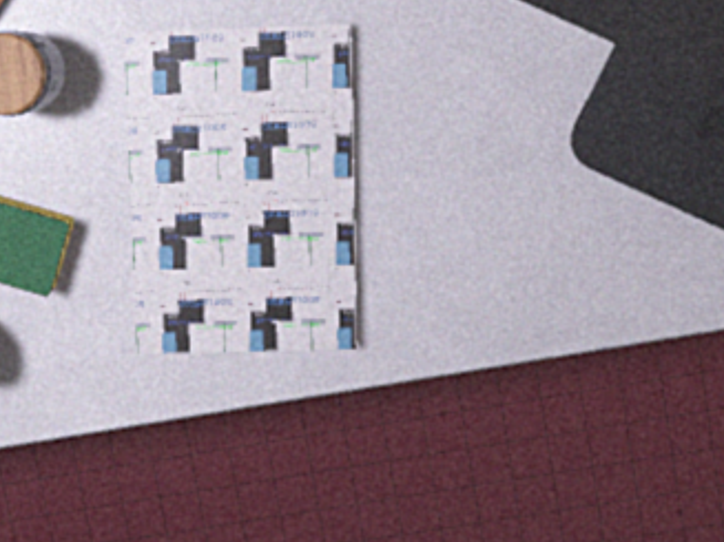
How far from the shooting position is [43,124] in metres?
0.81

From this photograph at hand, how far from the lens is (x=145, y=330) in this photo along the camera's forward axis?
837mm

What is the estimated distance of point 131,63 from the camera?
79.6cm

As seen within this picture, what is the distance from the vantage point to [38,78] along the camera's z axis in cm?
71.2

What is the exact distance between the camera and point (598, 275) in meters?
0.89

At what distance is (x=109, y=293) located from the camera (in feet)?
2.77

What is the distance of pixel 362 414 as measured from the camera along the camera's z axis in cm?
173.1

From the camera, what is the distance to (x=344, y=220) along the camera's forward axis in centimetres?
84.1
